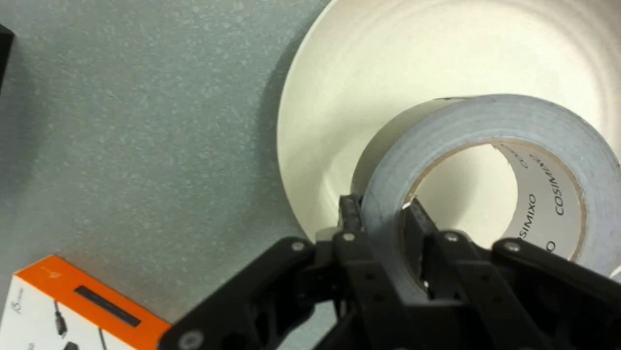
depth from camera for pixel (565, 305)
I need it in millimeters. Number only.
101
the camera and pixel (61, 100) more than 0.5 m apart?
No.
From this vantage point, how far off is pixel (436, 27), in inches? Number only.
10.0
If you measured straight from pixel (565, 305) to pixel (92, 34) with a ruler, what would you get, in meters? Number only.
0.369
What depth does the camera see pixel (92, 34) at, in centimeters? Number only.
30.8
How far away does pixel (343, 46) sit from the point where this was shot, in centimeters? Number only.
25.6
